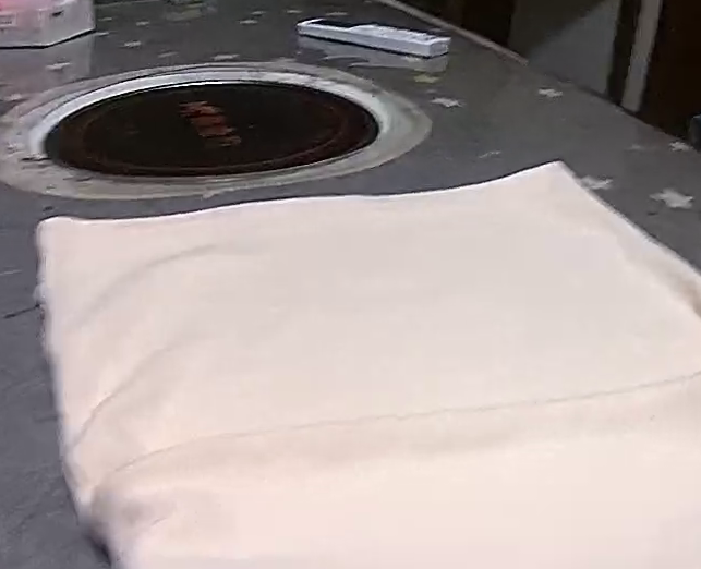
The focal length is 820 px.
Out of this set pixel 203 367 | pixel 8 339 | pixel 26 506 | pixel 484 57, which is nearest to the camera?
pixel 26 506

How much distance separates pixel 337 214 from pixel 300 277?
67 millimetres

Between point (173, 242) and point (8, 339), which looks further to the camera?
point (173, 242)

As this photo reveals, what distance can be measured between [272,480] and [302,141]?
357 mm

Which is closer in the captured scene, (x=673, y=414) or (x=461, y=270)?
(x=673, y=414)

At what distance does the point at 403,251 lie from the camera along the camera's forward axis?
14.50 inches

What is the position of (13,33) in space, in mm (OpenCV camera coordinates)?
(-368, -280, 798)

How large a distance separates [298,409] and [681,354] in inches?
6.09

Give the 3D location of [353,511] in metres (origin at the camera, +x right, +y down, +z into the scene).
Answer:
(0.000, 0.058, 0.204)

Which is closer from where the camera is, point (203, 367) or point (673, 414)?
point (673, 414)

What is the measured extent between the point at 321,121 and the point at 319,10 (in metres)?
0.465

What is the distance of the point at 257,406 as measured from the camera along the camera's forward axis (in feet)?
0.857

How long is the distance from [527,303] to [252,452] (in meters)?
0.156

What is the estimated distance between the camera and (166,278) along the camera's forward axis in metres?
0.332

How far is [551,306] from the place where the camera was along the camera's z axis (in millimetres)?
334

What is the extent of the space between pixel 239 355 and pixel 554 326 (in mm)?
126

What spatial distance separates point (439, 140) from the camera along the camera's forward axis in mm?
538

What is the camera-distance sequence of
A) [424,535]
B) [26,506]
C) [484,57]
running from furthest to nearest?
[484,57], [26,506], [424,535]

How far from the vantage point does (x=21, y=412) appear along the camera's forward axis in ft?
0.878

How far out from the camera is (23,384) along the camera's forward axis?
0.929 feet

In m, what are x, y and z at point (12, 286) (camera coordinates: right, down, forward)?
(-0.155, -0.004, 0.349)

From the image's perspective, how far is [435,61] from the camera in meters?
0.757

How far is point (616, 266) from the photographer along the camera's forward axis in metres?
0.369
